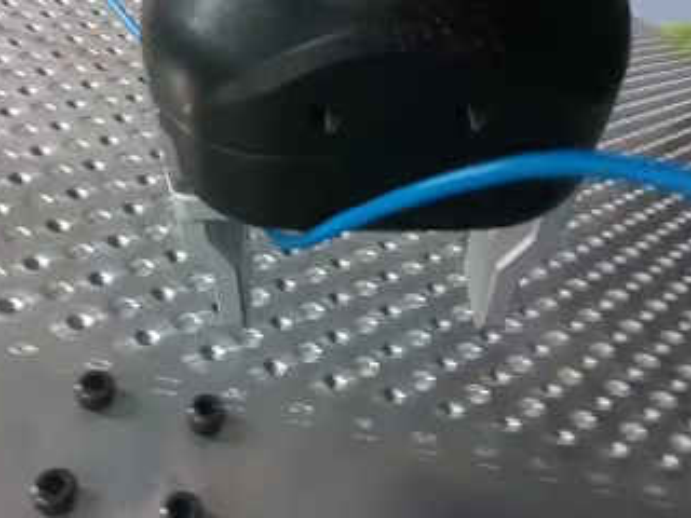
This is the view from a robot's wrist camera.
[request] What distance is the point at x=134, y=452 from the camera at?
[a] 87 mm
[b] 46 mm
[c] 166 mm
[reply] c
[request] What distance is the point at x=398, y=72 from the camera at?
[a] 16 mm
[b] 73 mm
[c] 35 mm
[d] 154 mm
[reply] b
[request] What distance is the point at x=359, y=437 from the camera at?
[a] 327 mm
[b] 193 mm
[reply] b
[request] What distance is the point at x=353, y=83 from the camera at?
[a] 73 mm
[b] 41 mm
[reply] a
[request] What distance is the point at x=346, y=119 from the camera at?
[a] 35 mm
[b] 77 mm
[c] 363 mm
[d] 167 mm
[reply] b
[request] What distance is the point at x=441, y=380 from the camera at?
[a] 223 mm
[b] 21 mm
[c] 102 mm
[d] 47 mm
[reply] a
